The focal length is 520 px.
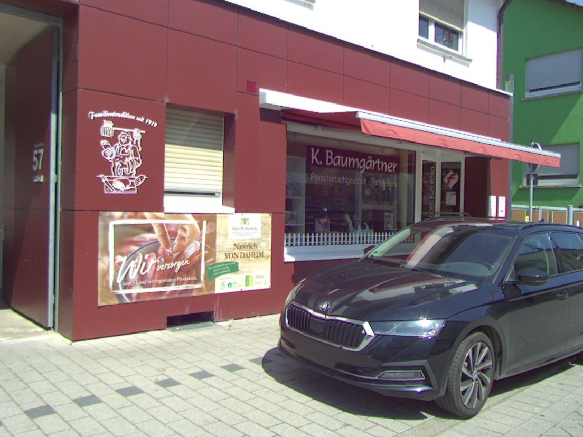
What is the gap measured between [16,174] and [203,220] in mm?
2722

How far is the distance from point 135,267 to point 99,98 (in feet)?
6.09

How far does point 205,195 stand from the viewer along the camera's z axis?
6920 mm

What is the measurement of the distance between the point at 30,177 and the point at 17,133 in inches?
32.1

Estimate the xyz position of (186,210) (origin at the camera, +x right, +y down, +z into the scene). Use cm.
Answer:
(-129, -10, 632)

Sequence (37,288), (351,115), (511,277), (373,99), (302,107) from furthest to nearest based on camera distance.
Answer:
1. (373,99)
2. (302,107)
3. (351,115)
4. (37,288)
5. (511,277)

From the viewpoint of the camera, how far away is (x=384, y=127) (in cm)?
665

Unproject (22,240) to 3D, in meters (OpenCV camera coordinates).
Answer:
(-3.53, 0.29, 6.61)

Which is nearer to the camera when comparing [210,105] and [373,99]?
[210,105]

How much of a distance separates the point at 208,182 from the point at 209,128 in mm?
685

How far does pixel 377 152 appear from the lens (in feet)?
29.9

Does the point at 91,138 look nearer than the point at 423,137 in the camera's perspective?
Yes

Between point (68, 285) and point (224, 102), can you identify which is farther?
point (224, 102)

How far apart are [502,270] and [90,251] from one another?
4.04m

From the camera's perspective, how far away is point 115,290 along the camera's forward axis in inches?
224

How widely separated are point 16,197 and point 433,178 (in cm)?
907

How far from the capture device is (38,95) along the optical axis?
20.3ft

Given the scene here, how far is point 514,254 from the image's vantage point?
468 cm

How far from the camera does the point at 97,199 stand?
5.55 metres

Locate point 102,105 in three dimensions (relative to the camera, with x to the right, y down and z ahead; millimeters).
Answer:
(-2067, -1186, 5544)

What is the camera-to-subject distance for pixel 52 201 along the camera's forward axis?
18.9 feet

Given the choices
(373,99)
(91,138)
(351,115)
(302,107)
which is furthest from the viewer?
(373,99)

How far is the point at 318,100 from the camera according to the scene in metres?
7.71
